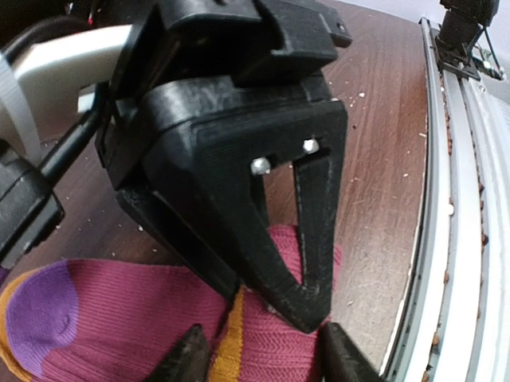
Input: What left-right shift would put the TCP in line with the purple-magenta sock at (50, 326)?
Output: Estimate: 0.113 m left.
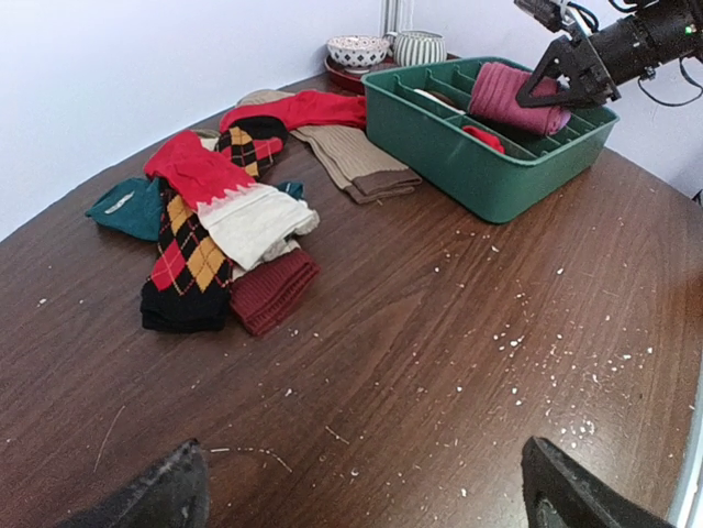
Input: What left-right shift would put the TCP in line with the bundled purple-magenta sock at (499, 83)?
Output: Estimate: 0.137 m right.
